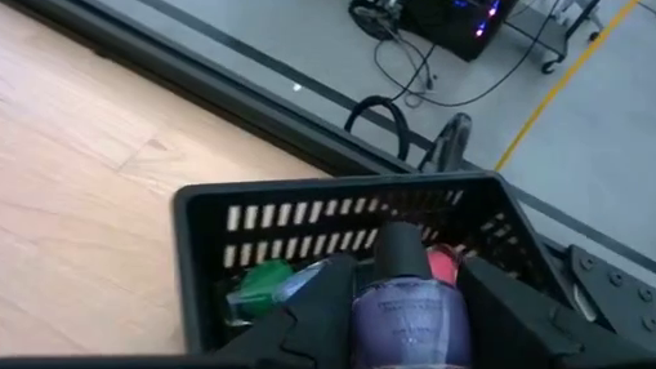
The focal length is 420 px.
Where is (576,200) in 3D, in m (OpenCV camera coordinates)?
(1.068, 0.068, 1.701)

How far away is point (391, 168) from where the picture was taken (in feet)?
0.816

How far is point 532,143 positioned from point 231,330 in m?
1.971

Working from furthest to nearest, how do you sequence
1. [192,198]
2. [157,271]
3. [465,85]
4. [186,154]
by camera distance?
1. [465,85]
2. [186,154]
3. [157,271]
4. [192,198]

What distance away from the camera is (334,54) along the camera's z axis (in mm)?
1882

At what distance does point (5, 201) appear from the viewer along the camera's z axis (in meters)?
0.189

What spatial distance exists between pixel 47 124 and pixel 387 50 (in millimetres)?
1942

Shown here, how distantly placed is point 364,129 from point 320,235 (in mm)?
1365

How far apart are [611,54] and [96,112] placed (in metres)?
3.488

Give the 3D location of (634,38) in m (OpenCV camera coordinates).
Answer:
(2.492, -1.193, 3.210)

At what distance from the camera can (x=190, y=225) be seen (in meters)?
0.146

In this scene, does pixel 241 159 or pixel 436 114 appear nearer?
pixel 241 159

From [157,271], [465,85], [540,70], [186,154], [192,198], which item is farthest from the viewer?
[540,70]

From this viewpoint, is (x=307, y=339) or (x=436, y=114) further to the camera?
(x=436, y=114)

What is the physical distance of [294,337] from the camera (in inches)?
2.51

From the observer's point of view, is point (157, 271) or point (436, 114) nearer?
point (157, 271)

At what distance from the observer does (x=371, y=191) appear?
0.179m

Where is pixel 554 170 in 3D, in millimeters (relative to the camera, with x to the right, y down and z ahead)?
(1014, -61, 1785)

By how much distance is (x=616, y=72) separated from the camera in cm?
267.9

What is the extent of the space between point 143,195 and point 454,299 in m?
0.170

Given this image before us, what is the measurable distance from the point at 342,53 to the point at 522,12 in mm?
1377

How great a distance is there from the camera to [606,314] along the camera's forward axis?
0.697 ft

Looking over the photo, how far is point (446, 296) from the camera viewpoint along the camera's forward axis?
0.083 meters
